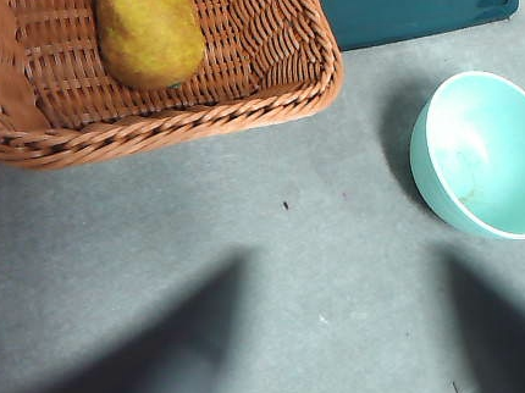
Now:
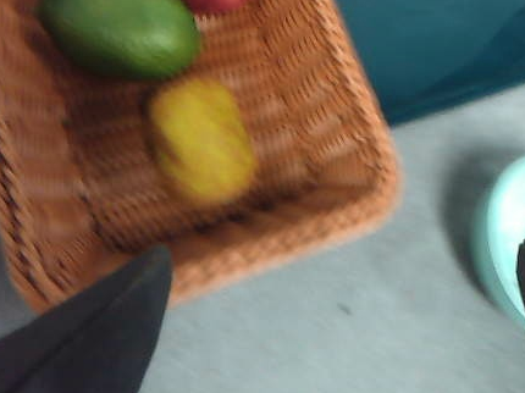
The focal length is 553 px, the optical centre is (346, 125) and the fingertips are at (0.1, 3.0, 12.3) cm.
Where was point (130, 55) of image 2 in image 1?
out of view
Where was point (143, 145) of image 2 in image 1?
[92, 37]
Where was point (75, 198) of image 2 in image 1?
[20, 74]
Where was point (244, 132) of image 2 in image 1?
[194, 20]
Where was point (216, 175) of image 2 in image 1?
[164, 50]
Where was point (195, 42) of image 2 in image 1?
out of view
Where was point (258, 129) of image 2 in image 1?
[207, 37]
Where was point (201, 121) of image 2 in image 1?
out of view
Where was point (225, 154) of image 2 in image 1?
[173, 32]
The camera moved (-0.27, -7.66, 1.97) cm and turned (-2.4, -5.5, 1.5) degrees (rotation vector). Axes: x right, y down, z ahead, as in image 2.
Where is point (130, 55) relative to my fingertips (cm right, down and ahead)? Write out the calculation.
Match in image 1: out of view, so can't triangulate
Estimated depth ~ 29.9 cm
Right of the camera = (x - centre x) * depth / focal length = (130 - 346) * 29.9 / 553 = -11.7 cm
Down from the camera = (y - centre y) * depth / focal length = (55 - 125) * 29.9 / 553 = -3.8 cm
Offset = (right, down, depth) - fingertips = (-11.7, -3.8, 29.9) - (0.1, 3.0, 12.3) = (-11.8, -6.8, 17.6) cm
Between the fingers? no
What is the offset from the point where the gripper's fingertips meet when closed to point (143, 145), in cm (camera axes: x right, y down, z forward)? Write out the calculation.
Match in image 1: (92, 37)
Lens distortion: small
With the camera's turn undone = (92, 37) rotated by (2.4, 5.5, -1.5) degrees = (150, 23)
Parallax in y = 23 - 145 = -122 px
Pixels from centre = 23 - 125 = -102 px
Depth = (focal length * move down - pixels from centre * move ahead) / parallax = (553 * (-7.66) - (-102) * 1.97) / (-122) = (-4235.98 - (-200.94)) / (-122) = -4035.04 / (-122) = 33.1 cm
Right of the camera = (x - centre x) * depth / focal length = (143 - 346) * 33.1 / 553 = -12.2 cm
Down from the camera = (y - centre y) * depth / focal length = (145 - 125) * 33.1 / 553 = 1.2 cm
Offset = (right, down, depth) - fingertips = (-12.2, 1.2, 33.1) - (0.1, 3.0, 12.3) = (-12.3, -1.8, 20.8) cm
Between the fingers? no
